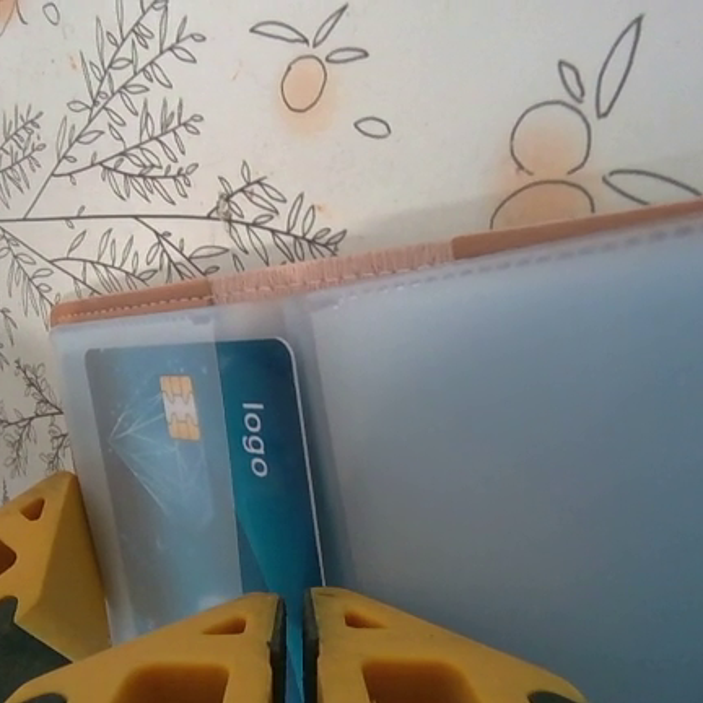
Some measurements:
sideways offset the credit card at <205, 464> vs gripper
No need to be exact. Probably 15 mm to the left.
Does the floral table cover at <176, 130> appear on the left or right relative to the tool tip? My answer: left.
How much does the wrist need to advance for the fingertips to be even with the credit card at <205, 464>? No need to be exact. Looks like 21 mm.
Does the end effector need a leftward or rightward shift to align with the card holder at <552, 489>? right
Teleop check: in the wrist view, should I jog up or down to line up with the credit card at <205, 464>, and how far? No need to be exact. Approximately 14 mm up.
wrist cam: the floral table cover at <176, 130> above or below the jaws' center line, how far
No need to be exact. Target offset 63 mm up.
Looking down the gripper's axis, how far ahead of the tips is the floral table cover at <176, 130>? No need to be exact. 56 mm from the fingertips.
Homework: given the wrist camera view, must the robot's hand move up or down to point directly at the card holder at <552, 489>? Up.
